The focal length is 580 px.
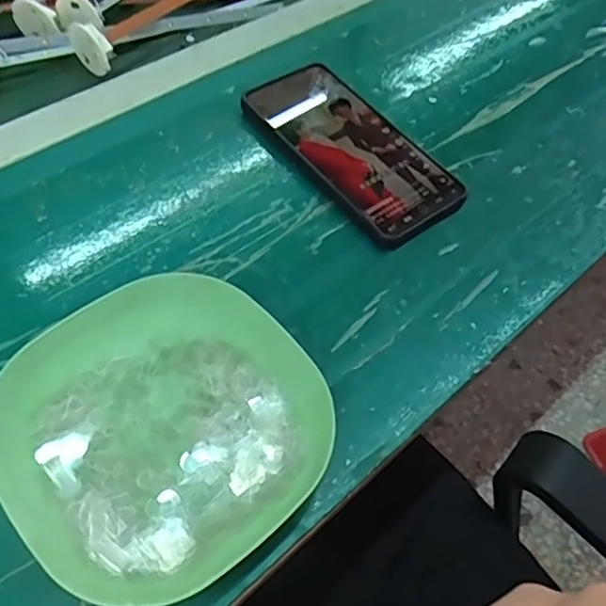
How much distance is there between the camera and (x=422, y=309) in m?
0.34

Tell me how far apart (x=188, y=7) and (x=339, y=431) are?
40.1 cm

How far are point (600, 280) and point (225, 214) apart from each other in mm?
1197

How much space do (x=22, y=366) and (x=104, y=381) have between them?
0.04 metres

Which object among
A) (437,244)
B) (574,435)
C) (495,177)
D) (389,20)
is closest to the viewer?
(437,244)

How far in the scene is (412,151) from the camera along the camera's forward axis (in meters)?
0.40

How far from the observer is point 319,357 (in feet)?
1.05

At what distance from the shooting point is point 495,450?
1.09 metres

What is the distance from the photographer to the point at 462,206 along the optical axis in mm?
385

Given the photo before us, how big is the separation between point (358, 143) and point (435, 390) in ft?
0.61

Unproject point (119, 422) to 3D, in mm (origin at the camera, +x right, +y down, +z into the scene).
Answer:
(-91, 60, 287)

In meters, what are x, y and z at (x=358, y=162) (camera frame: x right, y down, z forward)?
(0.037, -0.095, 0.390)

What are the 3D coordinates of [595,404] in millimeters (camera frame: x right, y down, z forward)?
(584, 202, 1152)

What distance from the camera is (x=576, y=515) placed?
44.4 centimetres

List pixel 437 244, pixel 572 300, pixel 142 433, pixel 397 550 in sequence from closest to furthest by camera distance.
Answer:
1. pixel 142 433
2. pixel 437 244
3. pixel 397 550
4. pixel 572 300

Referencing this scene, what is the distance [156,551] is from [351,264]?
19.4 centimetres

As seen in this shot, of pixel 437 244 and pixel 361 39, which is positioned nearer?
pixel 437 244

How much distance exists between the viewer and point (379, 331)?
0.33m

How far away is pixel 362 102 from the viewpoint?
1.408 ft

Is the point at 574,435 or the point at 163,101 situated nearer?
the point at 163,101

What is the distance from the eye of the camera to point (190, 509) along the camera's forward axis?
265 mm

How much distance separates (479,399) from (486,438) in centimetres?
8.0
